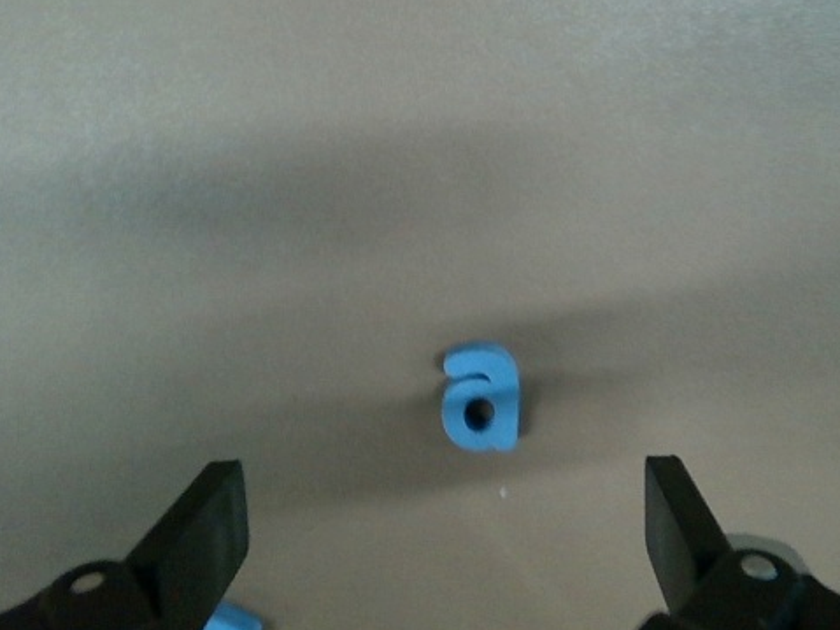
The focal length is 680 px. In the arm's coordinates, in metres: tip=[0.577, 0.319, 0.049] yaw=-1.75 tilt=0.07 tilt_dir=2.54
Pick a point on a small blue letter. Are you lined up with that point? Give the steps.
Small blue letter: pixel (481, 397)
Going straight down, the gripper lands at: (458, 388)
Error right in the picture ~ 0.007 m
Error up in the picture ~ -0.003 m
Picture right, in the arm's axes = (cos(yaw), sin(yaw)) = (cos(-1.75), sin(-1.75)) = (-0.178, -0.984)
Picture up, in the arm's axes = (-sin(yaw), cos(yaw)) = (0.984, -0.178)
Move = error right * picture right + error up * picture up = 0.007 * (-0.178, -0.984) + (-0.003) * (0.984, -0.178) = (-0.004, -0.006) m
New position = tip + move = (0.577, 0.319) + (-0.004, -0.006) = (0.573, 0.313) m
Length of the move = sqrt((-0.004)**2 + (-0.006)**2) = 0.007 m
Lined up (within 0.02 m)? 0.007 < 0.02, so yes
